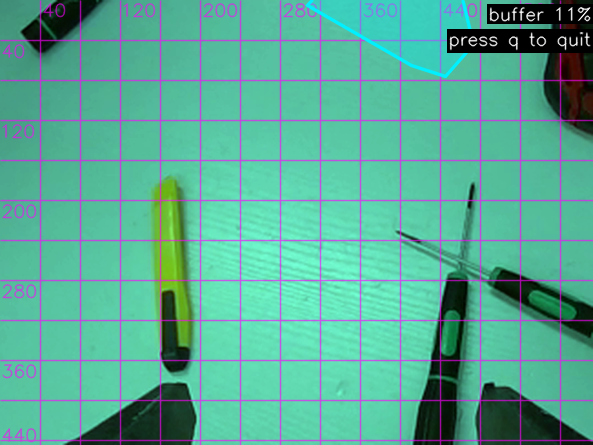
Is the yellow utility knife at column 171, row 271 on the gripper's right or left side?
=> Left.
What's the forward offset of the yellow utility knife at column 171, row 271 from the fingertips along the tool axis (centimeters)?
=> 15.6 cm.
